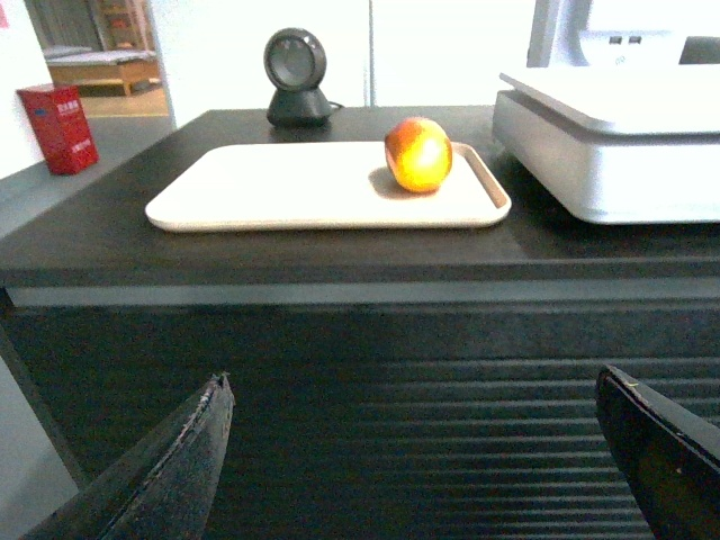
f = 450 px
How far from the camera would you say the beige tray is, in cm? 44.0 centimetres
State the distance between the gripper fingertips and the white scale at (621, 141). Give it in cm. 28.0 centimetres
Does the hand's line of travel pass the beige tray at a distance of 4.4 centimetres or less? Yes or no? No
